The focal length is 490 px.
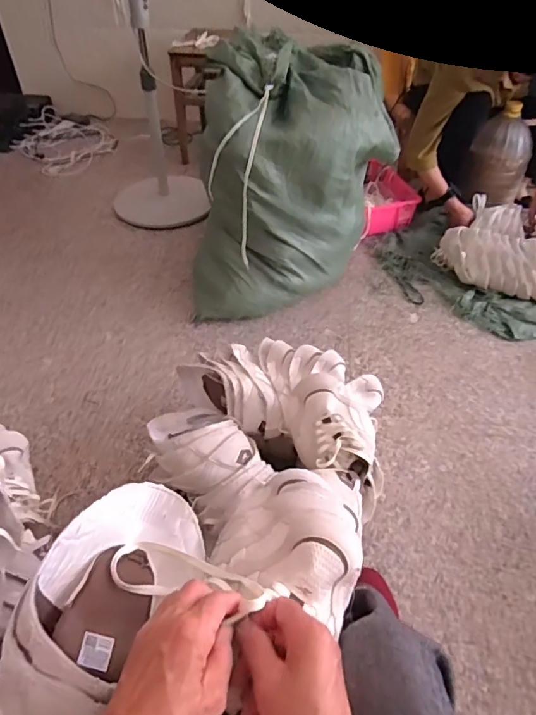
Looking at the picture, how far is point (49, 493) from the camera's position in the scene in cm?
98.6

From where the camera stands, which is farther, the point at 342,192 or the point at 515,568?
the point at 342,192

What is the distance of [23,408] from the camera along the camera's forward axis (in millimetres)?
1138

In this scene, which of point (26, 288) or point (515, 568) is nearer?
point (515, 568)

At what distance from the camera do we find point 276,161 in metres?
1.11

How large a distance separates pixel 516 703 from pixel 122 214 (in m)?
1.67

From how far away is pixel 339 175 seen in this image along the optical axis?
3.804 ft

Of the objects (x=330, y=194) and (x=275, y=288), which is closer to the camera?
(x=330, y=194)

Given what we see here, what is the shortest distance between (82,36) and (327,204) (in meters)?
1.60

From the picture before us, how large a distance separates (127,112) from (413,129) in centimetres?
139.4

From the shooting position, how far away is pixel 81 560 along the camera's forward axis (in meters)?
0.44

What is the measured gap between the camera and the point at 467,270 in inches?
59.09

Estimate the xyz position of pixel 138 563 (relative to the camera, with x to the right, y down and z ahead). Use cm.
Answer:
(-12.2, 19.4, 45.9)

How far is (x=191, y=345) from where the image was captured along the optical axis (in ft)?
4.25

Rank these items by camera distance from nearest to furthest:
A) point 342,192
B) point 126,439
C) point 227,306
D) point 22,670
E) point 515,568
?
point 22,670, point 515,568, point 126,439, point 342,192, point 227,306

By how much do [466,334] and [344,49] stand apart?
809 mm

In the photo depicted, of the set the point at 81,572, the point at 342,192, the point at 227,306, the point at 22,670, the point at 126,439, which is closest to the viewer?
the point at 22,670

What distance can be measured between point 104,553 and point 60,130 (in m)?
2.23

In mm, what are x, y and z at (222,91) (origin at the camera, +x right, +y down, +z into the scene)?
(-107, -619, 1135)

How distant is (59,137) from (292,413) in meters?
1.89

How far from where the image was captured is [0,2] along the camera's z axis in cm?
199.3

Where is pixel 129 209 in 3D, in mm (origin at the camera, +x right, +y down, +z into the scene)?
(-488, -522, 1722)

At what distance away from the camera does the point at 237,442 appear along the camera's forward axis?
822 mm
